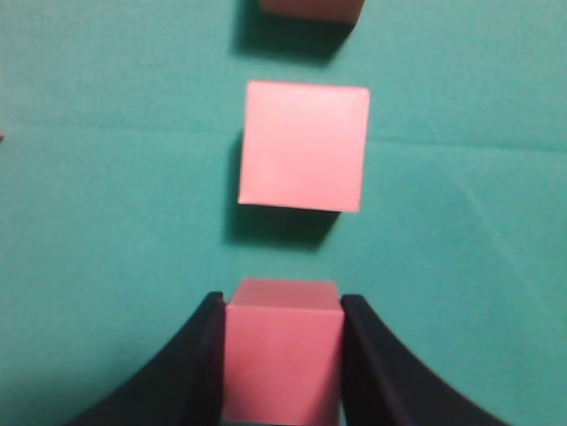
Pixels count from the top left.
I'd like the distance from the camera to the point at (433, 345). Looks like 137 mm.
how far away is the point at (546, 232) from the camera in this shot Around 133 mm.
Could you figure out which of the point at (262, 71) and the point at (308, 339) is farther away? The point at (262, 71), it's more distant.
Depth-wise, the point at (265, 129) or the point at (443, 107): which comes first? The point at (265, 129), by the look of it.
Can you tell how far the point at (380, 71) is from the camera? Approximately 133 mm.
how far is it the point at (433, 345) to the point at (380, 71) Just about 86 mm.
